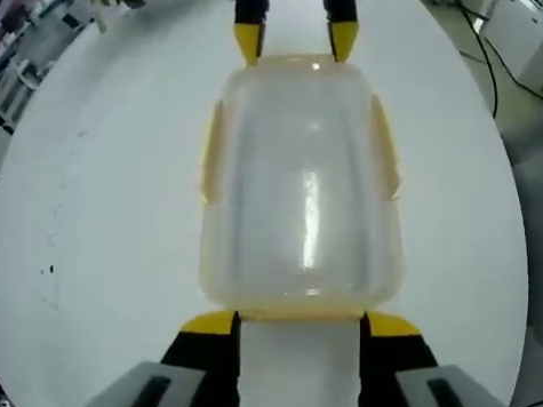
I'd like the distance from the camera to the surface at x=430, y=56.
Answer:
Around 0.247m
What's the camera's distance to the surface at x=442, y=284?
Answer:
Around 0.160m
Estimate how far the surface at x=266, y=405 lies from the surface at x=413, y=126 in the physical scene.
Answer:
Around 0.302m
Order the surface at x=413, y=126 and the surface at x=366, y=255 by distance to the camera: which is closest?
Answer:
The surface at x=366, y=255
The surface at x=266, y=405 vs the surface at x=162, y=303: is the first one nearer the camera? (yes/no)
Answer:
Yes
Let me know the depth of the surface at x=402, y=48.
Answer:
Around 0.256m
